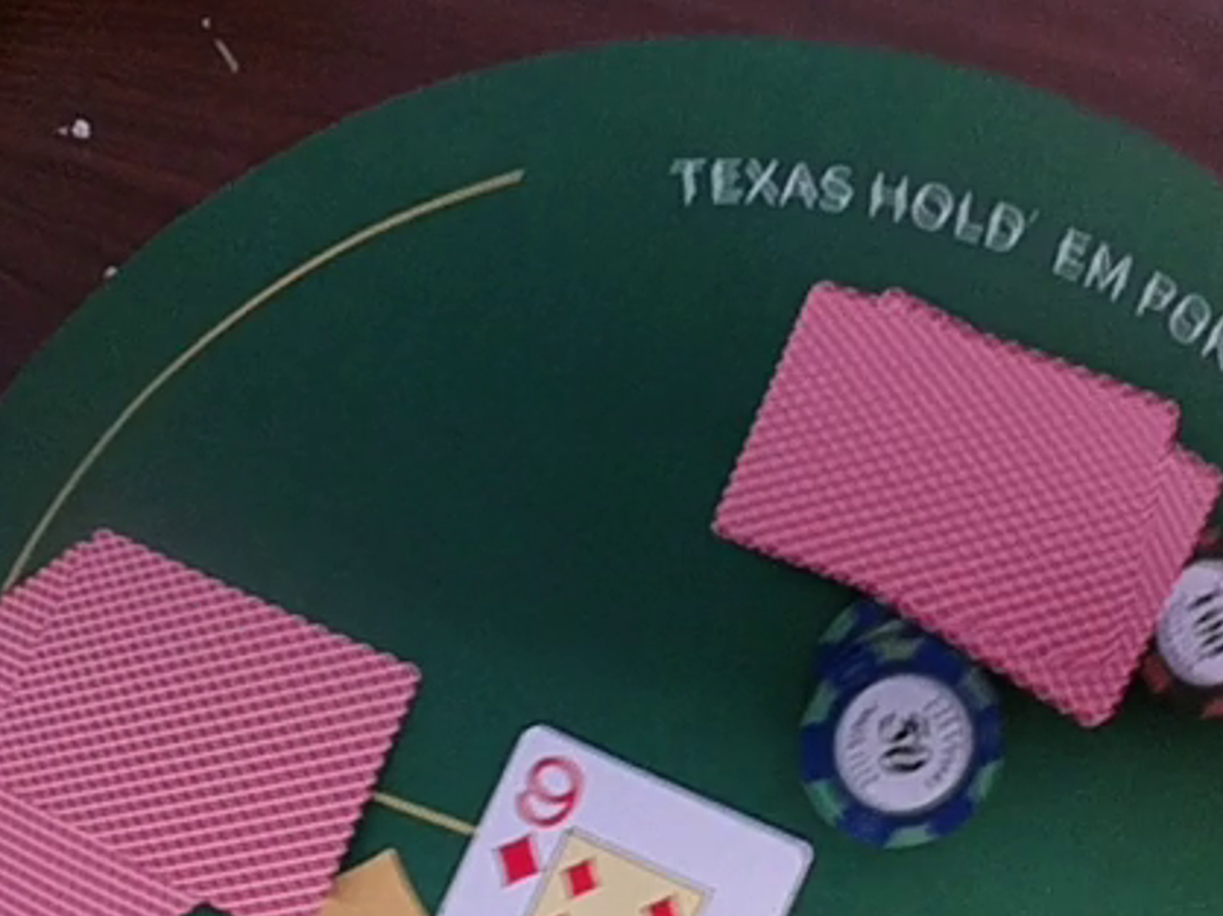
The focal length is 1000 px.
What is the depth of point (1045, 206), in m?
0.23
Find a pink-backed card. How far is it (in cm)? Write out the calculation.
Pixel: (949, 469)
Endpoints: (759, 413), (1131, 563)
Size in pixels = sqrt((1131 - 759)^2 + (563 - 413)^2) = 401 px
Physical size: about 8.6 cm
Distance = focal length * physical size / size in pixels = 1000 * 8.6 / 401 = 21.4 cm
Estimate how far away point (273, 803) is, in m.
0.19
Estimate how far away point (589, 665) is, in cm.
20.1
